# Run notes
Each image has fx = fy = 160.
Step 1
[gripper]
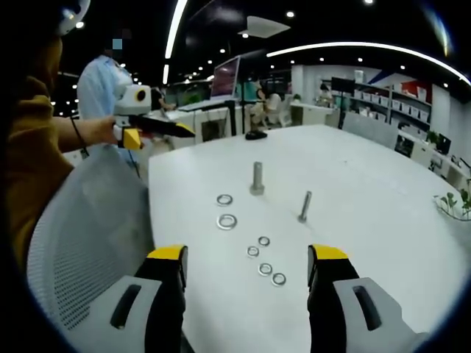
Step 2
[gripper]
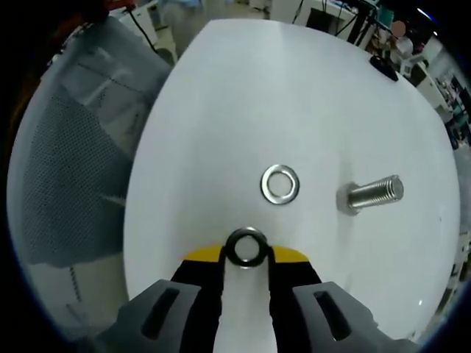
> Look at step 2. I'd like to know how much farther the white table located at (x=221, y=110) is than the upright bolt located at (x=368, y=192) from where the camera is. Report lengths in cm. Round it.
6 centimeters.
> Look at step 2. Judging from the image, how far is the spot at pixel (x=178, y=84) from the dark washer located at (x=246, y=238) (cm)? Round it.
20 centimeters.
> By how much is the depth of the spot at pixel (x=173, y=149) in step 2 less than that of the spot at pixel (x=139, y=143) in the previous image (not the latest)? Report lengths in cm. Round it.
4 centimeters.
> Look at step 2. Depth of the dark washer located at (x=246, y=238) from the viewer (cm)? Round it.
12 centimeters.
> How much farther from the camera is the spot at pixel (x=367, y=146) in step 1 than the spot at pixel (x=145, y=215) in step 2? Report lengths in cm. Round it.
49 centimeters.
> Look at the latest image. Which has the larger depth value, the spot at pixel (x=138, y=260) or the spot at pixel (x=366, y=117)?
The spot at pixel (x=366, y=117).
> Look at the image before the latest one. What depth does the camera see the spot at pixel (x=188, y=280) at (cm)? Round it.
16 centimeters.
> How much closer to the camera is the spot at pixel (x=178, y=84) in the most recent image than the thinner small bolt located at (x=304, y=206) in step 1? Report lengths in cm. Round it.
7 centimeters.
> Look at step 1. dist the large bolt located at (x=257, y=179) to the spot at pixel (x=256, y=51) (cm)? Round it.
191 centimeters.
